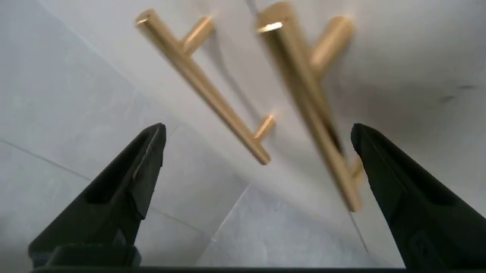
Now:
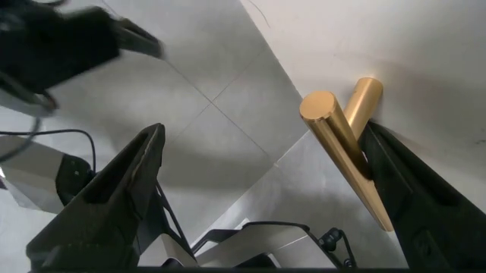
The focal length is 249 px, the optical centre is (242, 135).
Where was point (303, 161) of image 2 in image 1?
[240, 233]
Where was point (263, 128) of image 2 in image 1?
[187, 213]
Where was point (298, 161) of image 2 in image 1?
[235, 234]
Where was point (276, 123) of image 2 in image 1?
[200, 204]
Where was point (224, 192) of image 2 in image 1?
out of view
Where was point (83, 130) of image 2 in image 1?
out of view
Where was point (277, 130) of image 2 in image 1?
[203, 210]
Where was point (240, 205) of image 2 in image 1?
out of view
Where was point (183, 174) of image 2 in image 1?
out of view
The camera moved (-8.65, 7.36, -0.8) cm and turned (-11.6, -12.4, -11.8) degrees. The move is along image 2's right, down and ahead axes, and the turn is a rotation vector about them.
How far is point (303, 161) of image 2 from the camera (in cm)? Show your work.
Match in image 1: (240, 233)
Lens distortion: small
Corrected for the turn = (240, 233) rotated by (11.6, 12.4, 11.8) degrees = (279, 183)
Disparity in x = 279 − 303 = -24 px
Pixels from centre = 279 − 242 = 37 px
Depth = (focal length × move right − pixels from centre × move ahead) / disparity = (249 × (-8.65) − 37 × (-0.8)) / (-24) = (-2153.85 − (-29.6)) / (-24) = -2124.25 / (-24) = 88.5 cm
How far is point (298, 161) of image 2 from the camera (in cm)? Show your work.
Match in image 1: (235, 234)
Lens distortion: small
Corrected for the turn = (235, 234) rotated by (11.6, 12.4, 11.8) degrees = (274, 182)
Disparity in x = 274 − 298 = -24 px
Pixels from centre = 274 − 242 = 32 px
Depth = (focal length × move right − pixels from centre × move ahead) / disparity = (249 × (-8.65) − 32 × (-0.8)) / (-24) = (-2153.85 − (-25.6)) / (-24) = -2128.25 / (-24) = 88.7 cm
